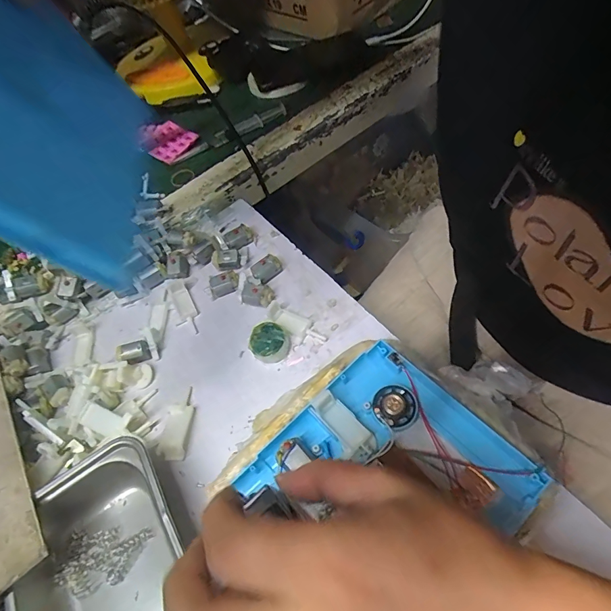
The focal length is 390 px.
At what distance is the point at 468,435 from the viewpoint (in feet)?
0.847

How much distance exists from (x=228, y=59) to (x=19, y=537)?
2.080 feet

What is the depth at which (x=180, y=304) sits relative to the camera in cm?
38.8

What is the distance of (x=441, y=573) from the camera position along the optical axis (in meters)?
0.137

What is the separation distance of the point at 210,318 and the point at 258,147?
0.768 ft

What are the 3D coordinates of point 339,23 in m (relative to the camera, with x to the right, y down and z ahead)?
(0.051, -0.418, 0.582)

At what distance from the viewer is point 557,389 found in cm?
32.7

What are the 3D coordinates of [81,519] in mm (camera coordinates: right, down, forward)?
(-165, 158, 289)

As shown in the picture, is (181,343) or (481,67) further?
(181,343)

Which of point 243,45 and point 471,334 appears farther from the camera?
point 243,45

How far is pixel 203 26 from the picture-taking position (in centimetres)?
74.3

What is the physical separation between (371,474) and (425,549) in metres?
0.039

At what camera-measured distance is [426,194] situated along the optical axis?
106.1cm

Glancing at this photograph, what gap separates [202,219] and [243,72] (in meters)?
0.310

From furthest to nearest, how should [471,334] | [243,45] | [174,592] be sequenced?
[243,45] > [471,334] > [174,592]

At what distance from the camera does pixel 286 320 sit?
1.174ft

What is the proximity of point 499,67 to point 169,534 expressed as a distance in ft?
1.312

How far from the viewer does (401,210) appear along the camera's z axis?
1034 mm

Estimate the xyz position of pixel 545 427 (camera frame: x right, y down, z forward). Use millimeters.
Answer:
(202, 102, 329)

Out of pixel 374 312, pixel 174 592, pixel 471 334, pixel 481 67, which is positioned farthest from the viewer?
pixel 374 312

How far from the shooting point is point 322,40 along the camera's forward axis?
23.89 inches

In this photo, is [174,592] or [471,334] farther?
[471,334]

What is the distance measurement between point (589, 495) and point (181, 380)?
358mm
